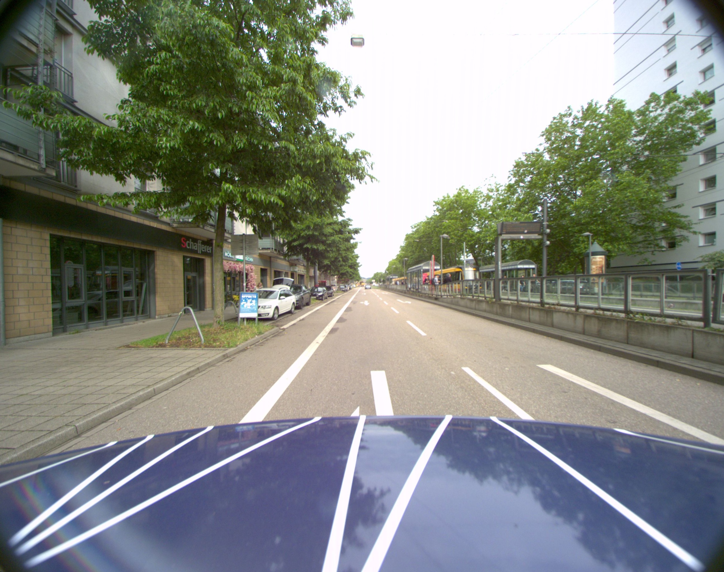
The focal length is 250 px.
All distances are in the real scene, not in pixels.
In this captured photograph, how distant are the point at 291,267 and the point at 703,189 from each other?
44.6 metres

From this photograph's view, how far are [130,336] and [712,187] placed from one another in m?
47.3

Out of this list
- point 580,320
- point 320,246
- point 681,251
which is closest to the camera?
point 580,320

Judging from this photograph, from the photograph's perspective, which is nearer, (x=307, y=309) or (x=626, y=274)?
(x=307, y=309)

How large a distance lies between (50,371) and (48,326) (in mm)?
3688

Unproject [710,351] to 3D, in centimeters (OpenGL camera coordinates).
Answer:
(526, -94, -385)

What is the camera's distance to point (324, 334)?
29.4ft

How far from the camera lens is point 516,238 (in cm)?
1018

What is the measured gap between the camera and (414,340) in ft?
24.1

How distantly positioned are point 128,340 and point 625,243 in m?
40.7

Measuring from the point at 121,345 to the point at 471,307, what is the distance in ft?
43.2

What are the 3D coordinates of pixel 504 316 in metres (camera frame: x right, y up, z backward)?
(5.30, -1.05, -9.54)

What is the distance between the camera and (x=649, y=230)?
2581cm

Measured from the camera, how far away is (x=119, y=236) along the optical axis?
921 centimetres

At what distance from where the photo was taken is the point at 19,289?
662 cm

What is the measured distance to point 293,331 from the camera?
31.9 feet

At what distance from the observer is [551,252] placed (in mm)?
33303

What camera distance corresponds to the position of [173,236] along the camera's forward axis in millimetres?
11852

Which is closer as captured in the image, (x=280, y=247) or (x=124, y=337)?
(x=124, y=337)

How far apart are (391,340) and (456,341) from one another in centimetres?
183

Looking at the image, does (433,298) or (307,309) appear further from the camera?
(433,298)

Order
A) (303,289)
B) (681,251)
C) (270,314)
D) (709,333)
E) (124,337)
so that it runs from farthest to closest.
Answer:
(681,251)
(303,289)
(270,314)
(124,337)
(709,333)

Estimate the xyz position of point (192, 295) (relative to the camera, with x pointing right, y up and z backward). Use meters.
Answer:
(-10.10, -0.38, -14.97)
